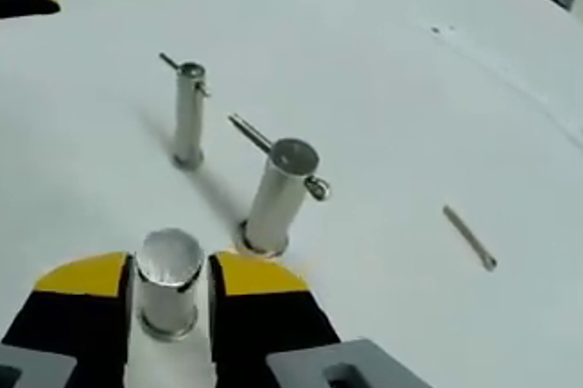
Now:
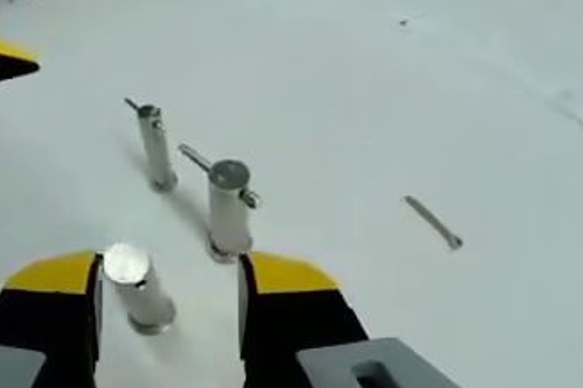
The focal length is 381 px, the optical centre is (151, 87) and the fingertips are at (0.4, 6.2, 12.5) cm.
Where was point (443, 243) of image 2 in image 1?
[477, 261]
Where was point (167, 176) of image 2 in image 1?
[193, 152]
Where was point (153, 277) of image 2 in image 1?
[195, 280]
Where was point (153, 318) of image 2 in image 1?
[175, 324]
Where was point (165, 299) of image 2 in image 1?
[192, 304]
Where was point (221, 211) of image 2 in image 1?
[269, 200]
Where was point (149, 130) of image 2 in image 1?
[189, 92]
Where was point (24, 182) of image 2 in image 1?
[21, 139]
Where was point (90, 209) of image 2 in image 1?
[94, 182]
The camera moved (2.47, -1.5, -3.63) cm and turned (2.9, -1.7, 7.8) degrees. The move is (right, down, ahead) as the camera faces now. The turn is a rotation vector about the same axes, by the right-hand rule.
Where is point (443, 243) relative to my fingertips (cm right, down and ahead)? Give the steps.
In image 1: (477, 261)
Lens distortion: too large to triangulate
Depth by eye ~ 16.6 cm
Right of the camera ~ 17.7 cm
Down from the camera ~ 9.5 cm
Offset = (right, down, depth) - fingertips = (17.7, 9.5, 16.6) - (0.4, 6.2, 12.5) = (17.3, 3.3, 4.1) cm
Between the fingers? no
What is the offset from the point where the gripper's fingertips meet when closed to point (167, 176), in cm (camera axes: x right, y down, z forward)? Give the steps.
In image 1: (193, 152)
Lens distortion: small
Corrected for the turn = (193, 152) rotated by (-2.9, 1.7, -7.8) degrees = (215, 165)
Parallax in x = 215 - 167 = 48 px
Pixels from centre = 215 - 151 = 64 px
Depth = (focal length * move right - pixels from centre * move ahead) / parallax = (381 * 2.47 - 64 * (-3.63)) / 48 = (941.07 - (-232.32)) / 48 = 1173.39 / 48 = 24.4 cm
Right of the camera ~ 1.1 cm
Down from the camera ~ 5.9 cm
Offset = (right, down, depth) - fingertips = (1.1, 5.9, 24.4) - (0.4, 6.2, 12.5) = (0.7, -0.3, 11.9) cm
Between the fingers? no
